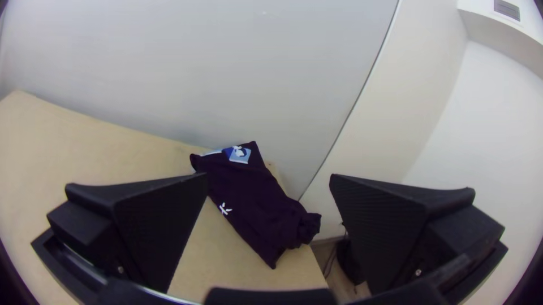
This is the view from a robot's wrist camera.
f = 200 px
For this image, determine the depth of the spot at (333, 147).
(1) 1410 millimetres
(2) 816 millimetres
(2) 816 millimetres

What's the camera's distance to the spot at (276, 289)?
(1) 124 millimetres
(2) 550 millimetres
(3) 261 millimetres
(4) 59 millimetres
(3) 261 millimetres

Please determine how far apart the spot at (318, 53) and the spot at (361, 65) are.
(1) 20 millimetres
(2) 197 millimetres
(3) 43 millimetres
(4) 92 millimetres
(2) 197 millimetres

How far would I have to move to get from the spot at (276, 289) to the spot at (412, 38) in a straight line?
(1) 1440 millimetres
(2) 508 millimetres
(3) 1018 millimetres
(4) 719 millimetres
(3) 1018 millimetres

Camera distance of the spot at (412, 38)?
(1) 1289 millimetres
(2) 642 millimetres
(2) 642 millimetres

